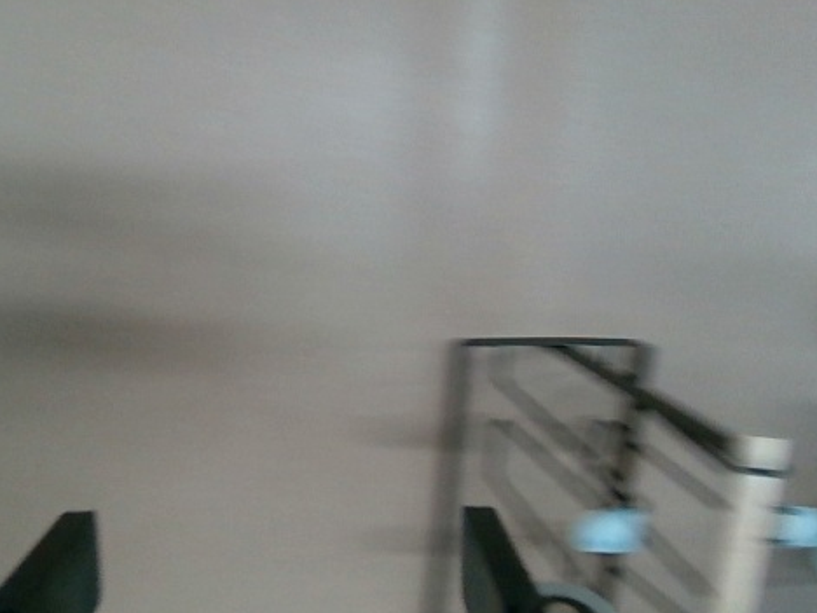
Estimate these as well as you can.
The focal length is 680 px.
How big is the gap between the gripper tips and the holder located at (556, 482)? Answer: 14.1in in a straight line.
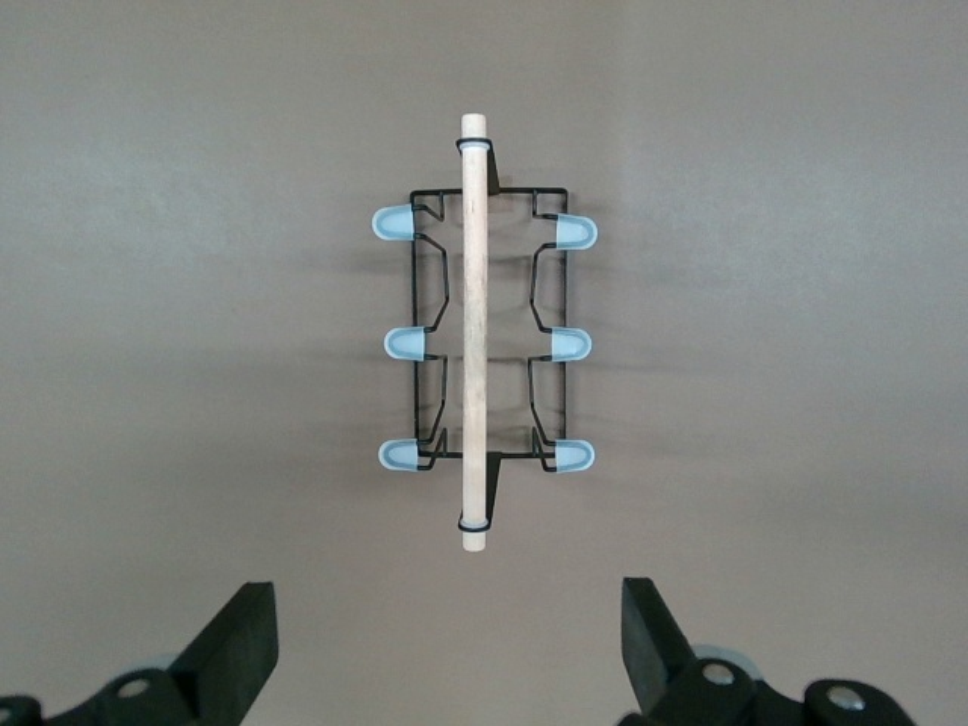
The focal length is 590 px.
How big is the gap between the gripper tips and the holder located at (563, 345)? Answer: 12.4in in a straight line.
